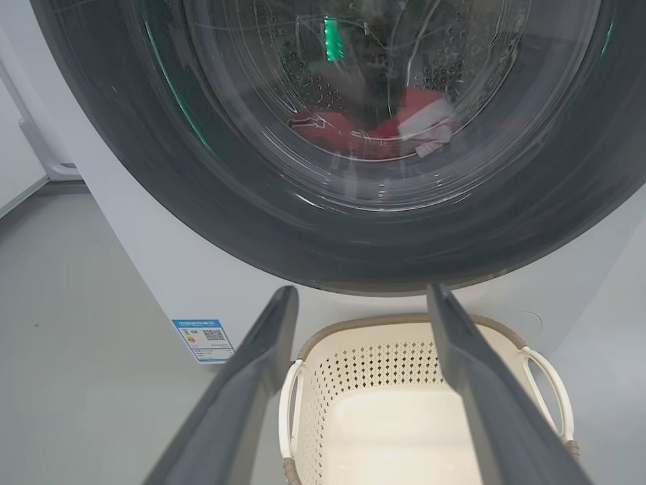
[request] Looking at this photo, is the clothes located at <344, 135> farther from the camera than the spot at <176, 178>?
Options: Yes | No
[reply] Yes
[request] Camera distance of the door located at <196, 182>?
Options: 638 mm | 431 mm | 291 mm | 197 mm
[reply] 291 mm
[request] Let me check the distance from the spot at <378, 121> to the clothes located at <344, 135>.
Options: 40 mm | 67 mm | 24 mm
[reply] 40 mm
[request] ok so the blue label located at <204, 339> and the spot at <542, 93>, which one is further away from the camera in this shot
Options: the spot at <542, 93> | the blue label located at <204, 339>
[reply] the blue label located at <204, 339>
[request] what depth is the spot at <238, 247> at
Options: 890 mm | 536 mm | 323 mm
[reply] 323 mm
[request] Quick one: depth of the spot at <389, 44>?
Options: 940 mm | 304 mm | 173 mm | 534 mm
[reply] 304 mm
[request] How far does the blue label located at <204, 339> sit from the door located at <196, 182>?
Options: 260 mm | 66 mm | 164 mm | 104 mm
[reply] 260 mm
